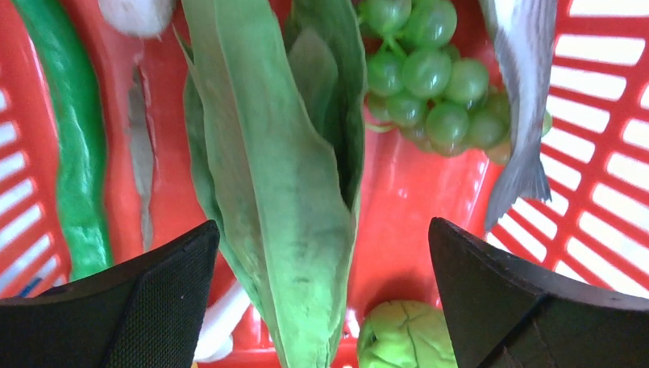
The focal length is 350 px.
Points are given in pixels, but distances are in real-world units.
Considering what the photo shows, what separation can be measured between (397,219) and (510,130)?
0.10m

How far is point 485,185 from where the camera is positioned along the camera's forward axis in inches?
8.46

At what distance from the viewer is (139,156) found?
0.18 meters

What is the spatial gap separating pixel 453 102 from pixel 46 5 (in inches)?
6.66

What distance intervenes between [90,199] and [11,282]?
48 millimetres

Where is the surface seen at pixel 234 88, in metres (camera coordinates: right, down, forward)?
(-0.026, -0.028, 0.100)

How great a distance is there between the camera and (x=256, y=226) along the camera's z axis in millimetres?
144

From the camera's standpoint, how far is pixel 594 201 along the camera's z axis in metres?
0.15

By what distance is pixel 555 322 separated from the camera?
0.07 m

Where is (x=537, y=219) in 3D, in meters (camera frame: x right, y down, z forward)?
(0.114, 0.019, 0.185)

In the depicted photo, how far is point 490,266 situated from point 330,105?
75mm

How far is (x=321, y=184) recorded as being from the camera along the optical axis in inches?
4.73

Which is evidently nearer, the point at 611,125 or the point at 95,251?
the point at 611,125

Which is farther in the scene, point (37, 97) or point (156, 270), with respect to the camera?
point (37, 97)

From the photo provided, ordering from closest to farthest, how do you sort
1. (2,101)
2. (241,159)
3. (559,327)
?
1. (559,327)
2. (241,159)
3. (2,101)

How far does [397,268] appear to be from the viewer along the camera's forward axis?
9.43 inches

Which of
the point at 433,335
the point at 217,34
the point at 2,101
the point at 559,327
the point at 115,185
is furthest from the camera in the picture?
the point at 433,335

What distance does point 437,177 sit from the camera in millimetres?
211

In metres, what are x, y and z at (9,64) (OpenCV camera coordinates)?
(-0.133, -0.051, 0.146)

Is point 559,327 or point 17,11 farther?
point 17,11

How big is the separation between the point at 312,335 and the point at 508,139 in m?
0.14

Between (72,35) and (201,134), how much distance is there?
0.06 m

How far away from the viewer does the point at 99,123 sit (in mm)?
161
